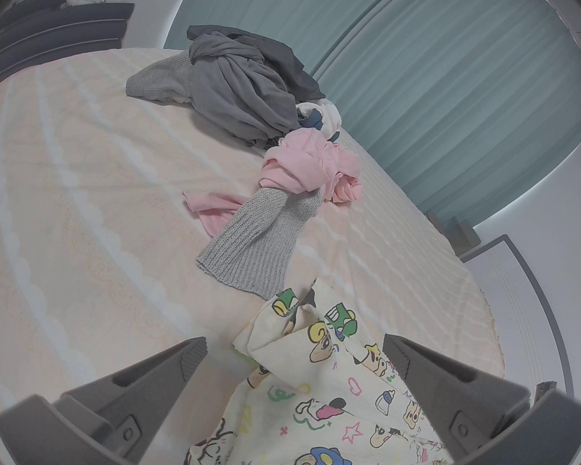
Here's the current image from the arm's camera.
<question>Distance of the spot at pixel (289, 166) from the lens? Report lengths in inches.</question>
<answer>7.4</answer>
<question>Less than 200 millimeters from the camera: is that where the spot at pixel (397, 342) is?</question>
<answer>yes</answer>
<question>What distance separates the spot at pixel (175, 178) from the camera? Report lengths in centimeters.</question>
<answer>18.9</answer>
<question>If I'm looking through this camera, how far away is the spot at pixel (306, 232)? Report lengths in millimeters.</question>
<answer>265</answer>
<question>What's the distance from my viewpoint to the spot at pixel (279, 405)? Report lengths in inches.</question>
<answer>4.3</answer>
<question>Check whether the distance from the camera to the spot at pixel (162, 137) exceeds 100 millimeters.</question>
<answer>yes</answer>
